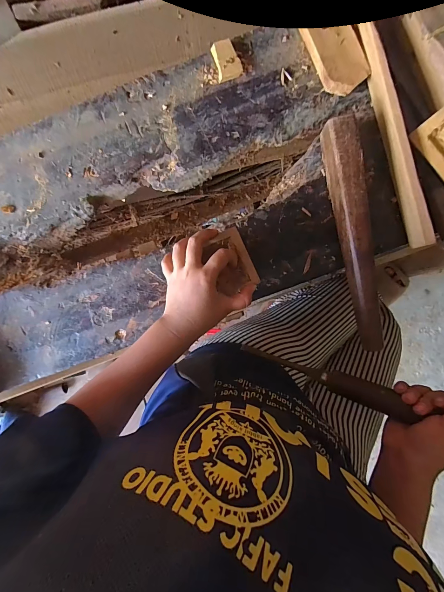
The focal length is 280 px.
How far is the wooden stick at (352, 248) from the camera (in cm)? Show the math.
Edge pixels: (337, 116), (370, 350)
Physical size ≈ 34.9 cm
Size in pixels = √((370 − 337)² + (350 − 116)²) = 236 px
Distance = focal length × physical size / size in pixels = 280 × 34.9 / 236 = 41.4 cm
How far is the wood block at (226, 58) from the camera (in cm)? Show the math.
Edge pixels: (221, 40), (232, 80)
Physical size ≈ 6.3 cm
Size in pixels = √((232 − 221)² + (80 − 40)²) = 41 px
Distance = focal length × physical size / size in pixels = 280 × 6.3 / 41 = 43.0 cm
